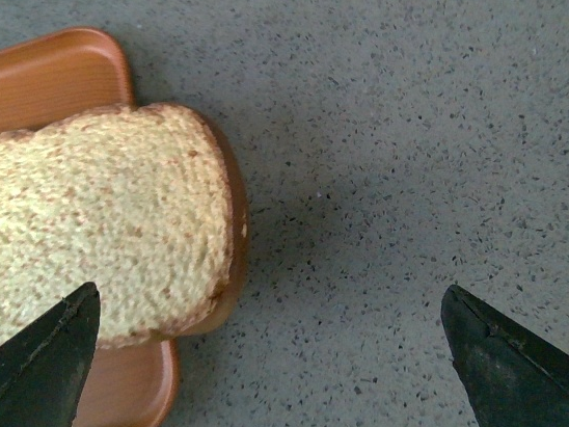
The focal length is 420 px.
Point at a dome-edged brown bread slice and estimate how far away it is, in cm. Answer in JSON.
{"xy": [123, 197], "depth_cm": 18.1}
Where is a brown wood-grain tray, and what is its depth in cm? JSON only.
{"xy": [30, 84], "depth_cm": 24.1}
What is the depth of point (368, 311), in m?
0.187
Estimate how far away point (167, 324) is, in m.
0.163
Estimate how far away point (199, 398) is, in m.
0.190
